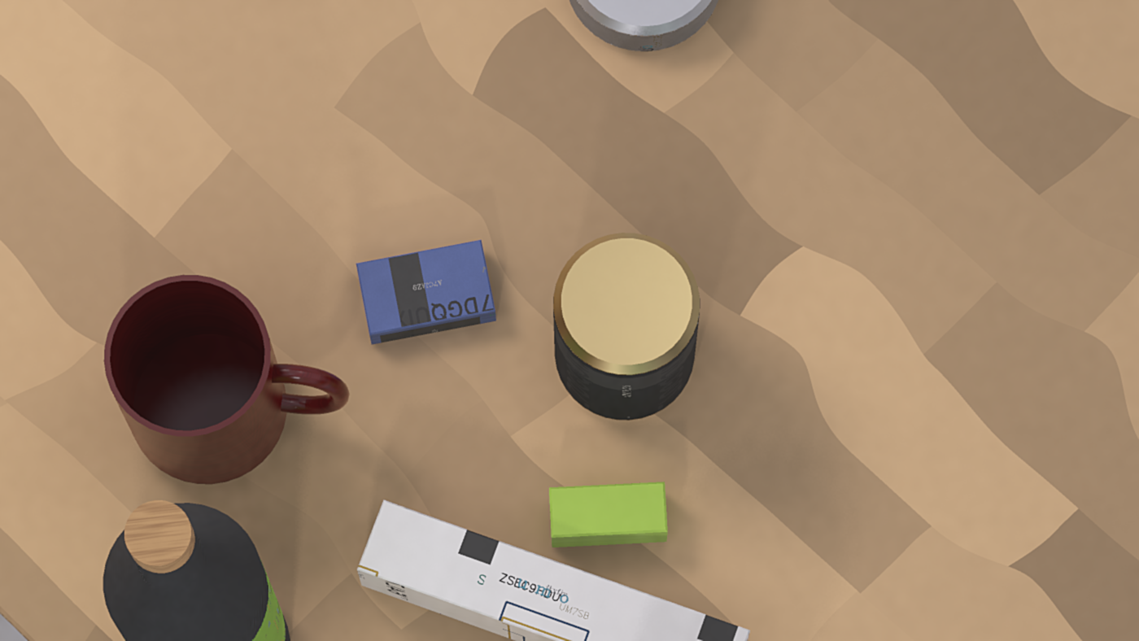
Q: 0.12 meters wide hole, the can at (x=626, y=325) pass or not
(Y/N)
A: Y
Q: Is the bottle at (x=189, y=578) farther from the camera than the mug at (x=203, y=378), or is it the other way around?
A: The mug is further away.
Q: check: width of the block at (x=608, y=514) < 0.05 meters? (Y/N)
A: Y
